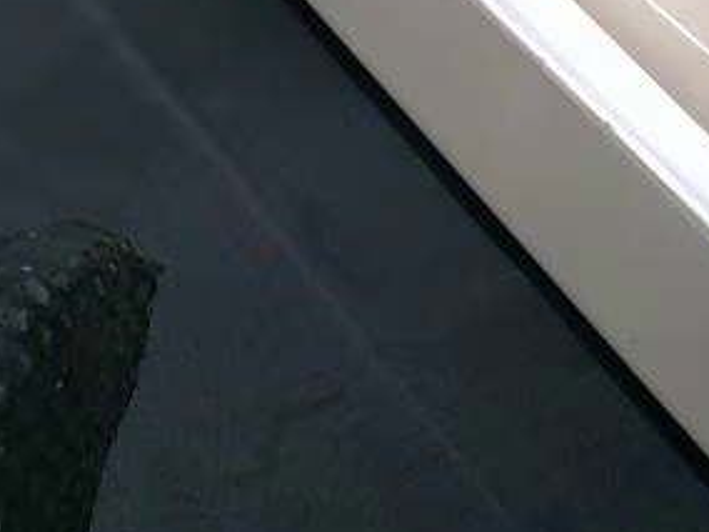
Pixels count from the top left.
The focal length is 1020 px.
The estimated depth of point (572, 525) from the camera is 16 centimetres.
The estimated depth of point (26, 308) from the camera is 8 centimetres.
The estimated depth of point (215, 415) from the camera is 16 centimetres.
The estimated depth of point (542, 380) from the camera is 18 centimetres.
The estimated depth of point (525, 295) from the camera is 19 centimetres.
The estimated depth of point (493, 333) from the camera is 19 centimetres.
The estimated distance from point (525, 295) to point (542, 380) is 2 centimetres.
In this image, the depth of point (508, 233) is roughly 21 centimetres.
